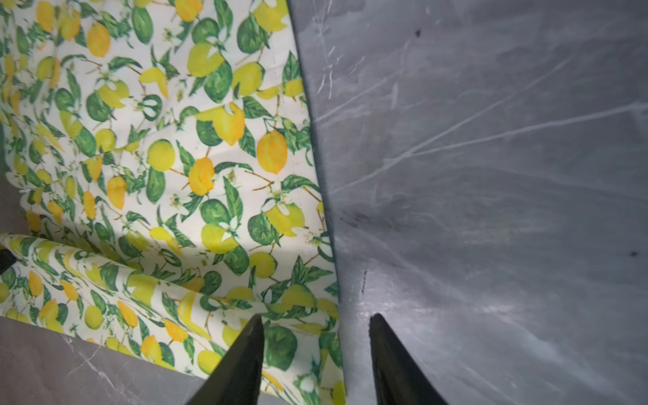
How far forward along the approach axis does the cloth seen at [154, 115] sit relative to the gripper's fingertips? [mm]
103
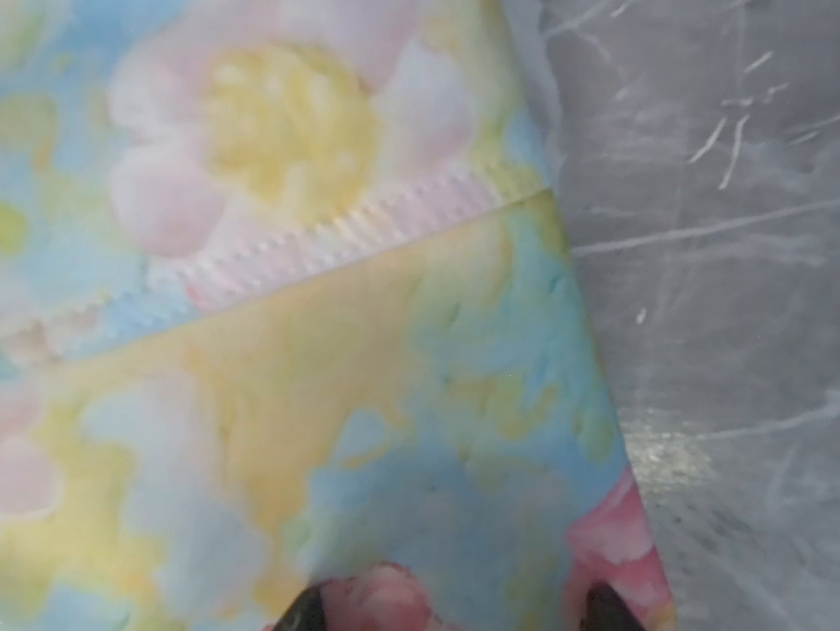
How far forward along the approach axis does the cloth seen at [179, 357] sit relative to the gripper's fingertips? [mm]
8
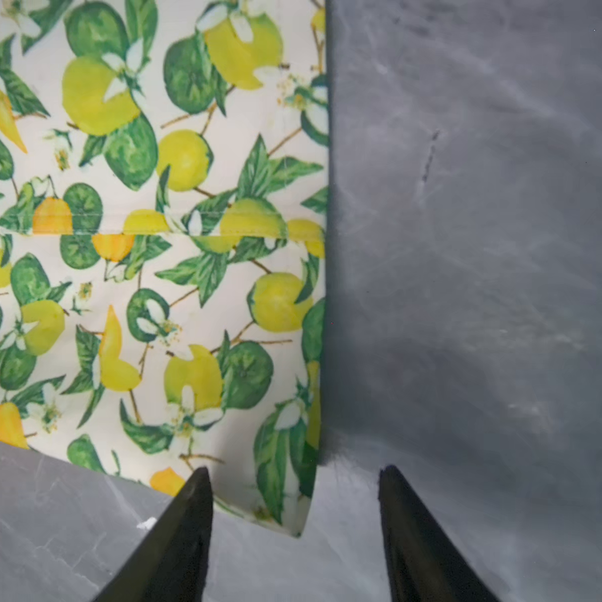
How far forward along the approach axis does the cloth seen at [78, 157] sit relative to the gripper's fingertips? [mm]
74
